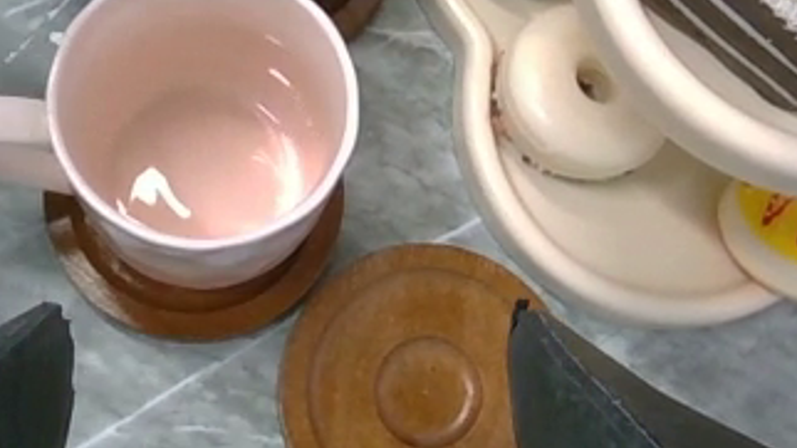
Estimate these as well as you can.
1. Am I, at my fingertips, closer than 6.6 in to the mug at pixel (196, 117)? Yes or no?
no
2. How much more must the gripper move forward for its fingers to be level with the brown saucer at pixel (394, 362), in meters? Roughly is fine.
0.10
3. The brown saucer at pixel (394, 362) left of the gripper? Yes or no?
no
